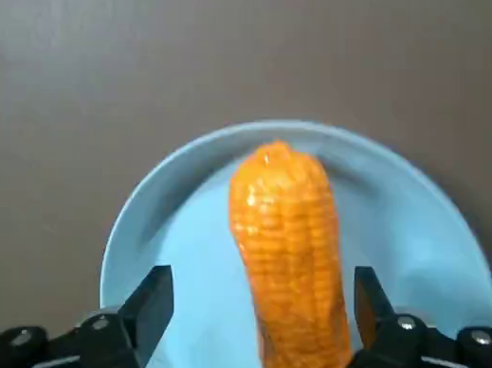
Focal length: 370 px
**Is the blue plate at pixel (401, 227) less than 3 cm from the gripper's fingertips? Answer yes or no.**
No.

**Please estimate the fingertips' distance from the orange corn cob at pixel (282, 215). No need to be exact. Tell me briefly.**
Something like 4 cm.

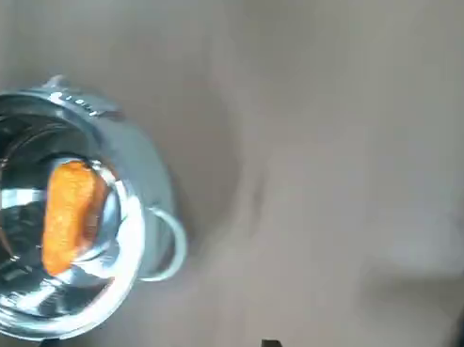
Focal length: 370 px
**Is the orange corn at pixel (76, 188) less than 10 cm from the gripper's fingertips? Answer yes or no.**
No.

